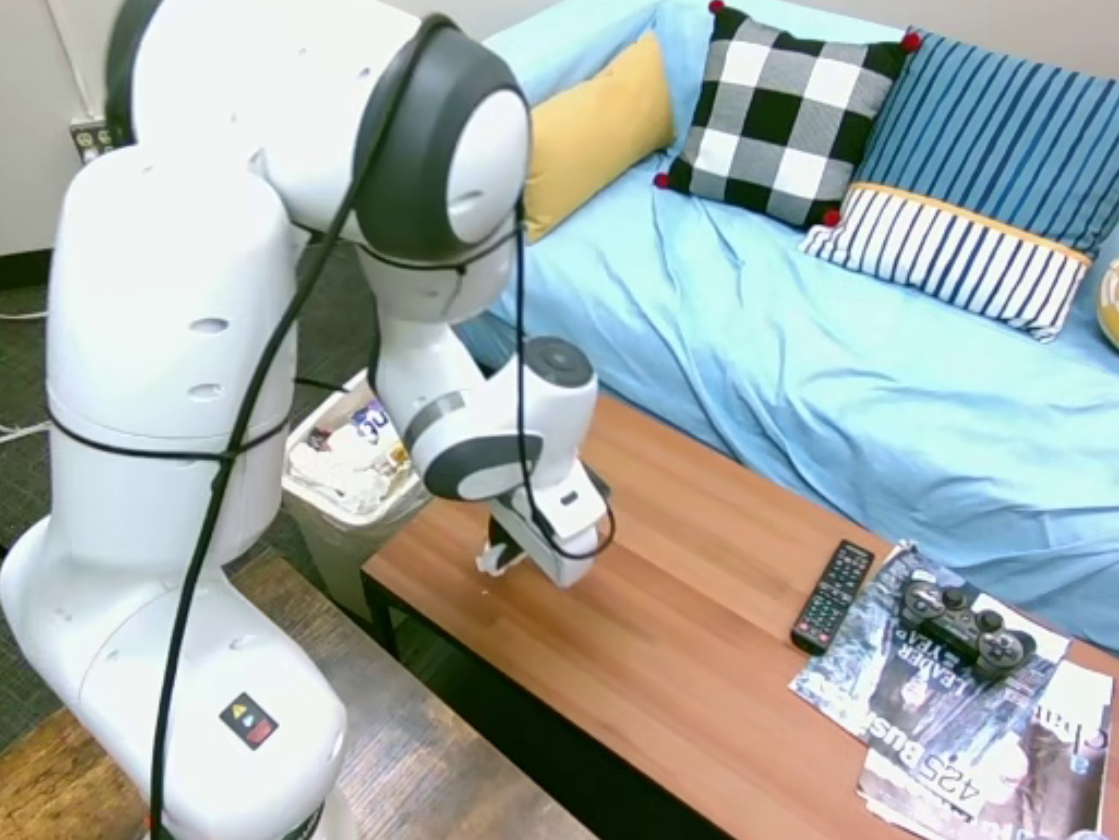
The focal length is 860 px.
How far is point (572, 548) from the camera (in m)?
0.853
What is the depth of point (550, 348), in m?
0.767
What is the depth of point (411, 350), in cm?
77.4
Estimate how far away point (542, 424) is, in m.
0.764
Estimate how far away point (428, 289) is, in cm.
55.9
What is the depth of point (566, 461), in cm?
83.5
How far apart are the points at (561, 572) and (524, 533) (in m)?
0.061
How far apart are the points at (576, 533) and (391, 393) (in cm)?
23.5
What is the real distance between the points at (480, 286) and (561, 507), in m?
0.331
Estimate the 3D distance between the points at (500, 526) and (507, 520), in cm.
3.6
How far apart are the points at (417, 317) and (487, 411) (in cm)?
16.7
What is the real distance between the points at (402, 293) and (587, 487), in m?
0.357
